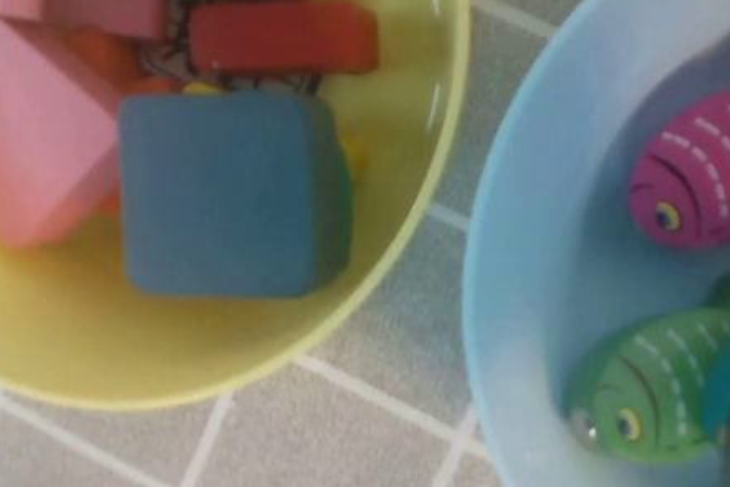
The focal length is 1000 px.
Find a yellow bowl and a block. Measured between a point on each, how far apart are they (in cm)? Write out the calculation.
Yellow bowl: pixel (80, 340), depth ≈ 17.7 cm
Block: pixel (237, 196), depth ≈ 16.0 cm
Offset across the image ≈ 4.0 cm
Depth offset = 17.7 - 16.0 = 1.7 cm
Straight-line distance = √(offset across the image² + depth offset²) = √(4.0² + 1.7²) = 4.3 cm
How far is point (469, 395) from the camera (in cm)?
19.8
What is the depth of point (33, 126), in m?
0.182
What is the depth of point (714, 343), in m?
0.163
